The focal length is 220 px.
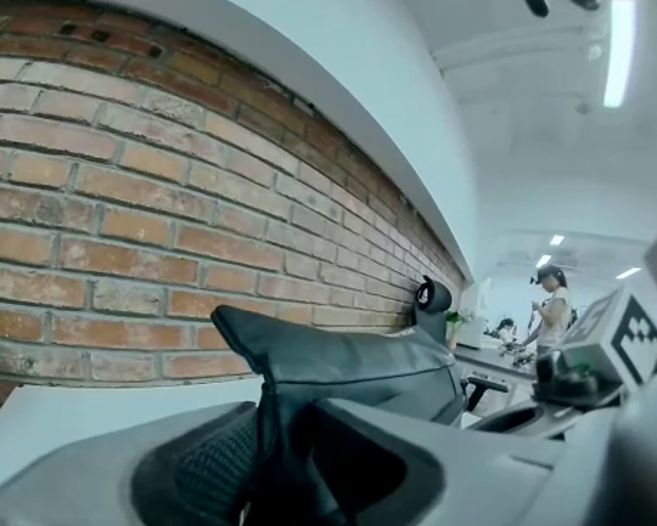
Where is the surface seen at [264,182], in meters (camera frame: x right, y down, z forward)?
(-0.131, -0.175, 0.444)

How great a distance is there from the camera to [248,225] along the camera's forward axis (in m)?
0.42

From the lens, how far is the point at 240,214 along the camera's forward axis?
402 millimetres

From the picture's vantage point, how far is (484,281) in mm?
2497

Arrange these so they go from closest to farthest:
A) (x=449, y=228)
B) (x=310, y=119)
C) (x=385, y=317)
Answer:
1. (x=310, y=119)
2. (x=385, y=317)
3. (x=449, y=228)

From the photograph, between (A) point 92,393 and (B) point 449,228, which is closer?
(A) point 92,393

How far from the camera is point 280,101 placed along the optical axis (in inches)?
18.51

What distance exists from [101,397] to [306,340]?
37.1cm

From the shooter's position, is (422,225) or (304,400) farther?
(422,225)

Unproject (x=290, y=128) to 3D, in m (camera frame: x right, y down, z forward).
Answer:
(-0.081, -0.332, 0.495)

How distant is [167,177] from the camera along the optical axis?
29.5 centimetres

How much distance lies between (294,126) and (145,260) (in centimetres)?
45.5

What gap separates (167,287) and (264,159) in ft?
1.08

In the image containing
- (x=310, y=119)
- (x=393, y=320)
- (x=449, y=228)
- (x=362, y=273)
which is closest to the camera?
(x=310, y=119)

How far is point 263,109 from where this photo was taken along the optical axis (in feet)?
1.43

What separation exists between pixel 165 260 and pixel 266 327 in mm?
297

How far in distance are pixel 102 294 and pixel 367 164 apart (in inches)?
31.82

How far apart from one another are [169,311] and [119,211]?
184mm

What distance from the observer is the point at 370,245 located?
0.77 m

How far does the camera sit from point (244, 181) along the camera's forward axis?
408 mm

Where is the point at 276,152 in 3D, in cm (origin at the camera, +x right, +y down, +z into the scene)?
(-11.0, -25.3, 46.5)

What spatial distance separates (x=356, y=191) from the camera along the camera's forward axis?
0.70 m

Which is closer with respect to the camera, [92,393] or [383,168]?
[92,393]
